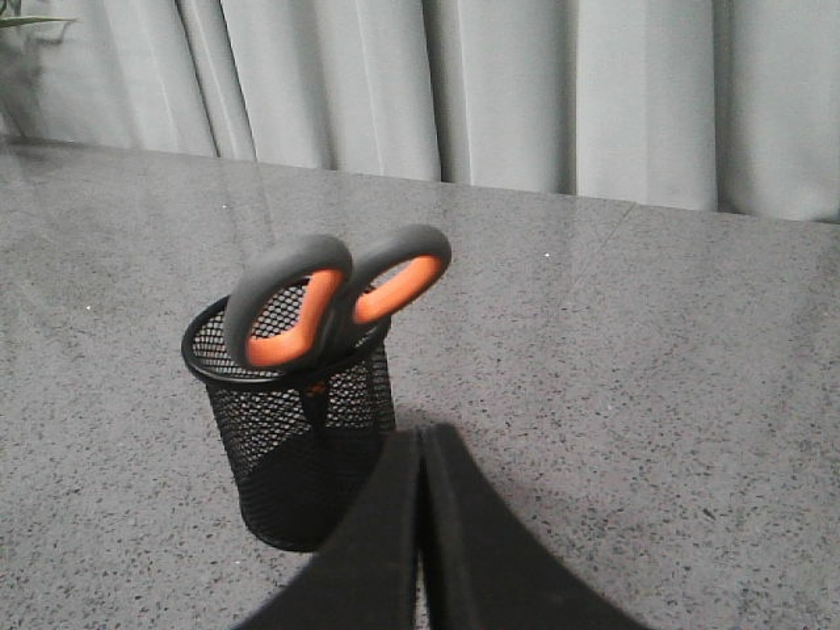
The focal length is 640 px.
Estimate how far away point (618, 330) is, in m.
0.423
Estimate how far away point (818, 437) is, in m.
0.324
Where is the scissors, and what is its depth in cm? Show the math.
Pixel: (343, 309)
Edges: (223, 335), (450, 247)
Apparent span = √((450 − 223)² + (335 − 247)²) = 243 px
True span ≈ 7.9 cm
Depth = focal length × true span / apparent span = 640 × 7.9 / 243 = 20.8 cm
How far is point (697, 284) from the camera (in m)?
0.470
